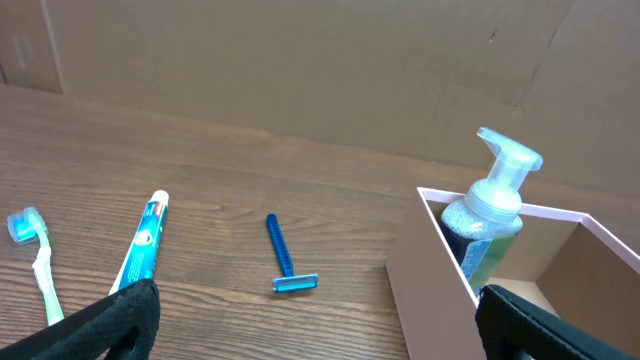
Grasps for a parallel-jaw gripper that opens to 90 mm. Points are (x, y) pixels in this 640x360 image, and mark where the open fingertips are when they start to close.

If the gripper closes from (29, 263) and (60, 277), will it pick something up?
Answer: No

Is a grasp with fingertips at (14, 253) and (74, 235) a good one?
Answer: Yes

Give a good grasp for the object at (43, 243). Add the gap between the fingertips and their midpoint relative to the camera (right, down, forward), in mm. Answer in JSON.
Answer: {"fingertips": [[14, 272], [69, 253]], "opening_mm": 37, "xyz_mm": [-241, 70, 279]}

